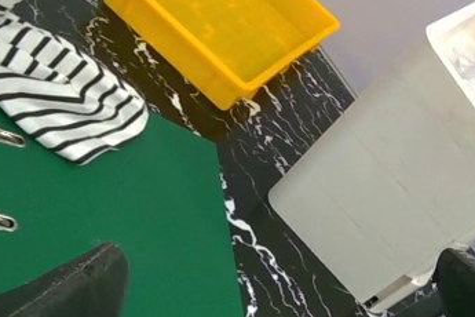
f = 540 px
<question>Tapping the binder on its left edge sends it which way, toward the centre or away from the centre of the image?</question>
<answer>toward the centre</answer>
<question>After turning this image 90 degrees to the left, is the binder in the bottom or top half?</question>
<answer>bottom</answer>
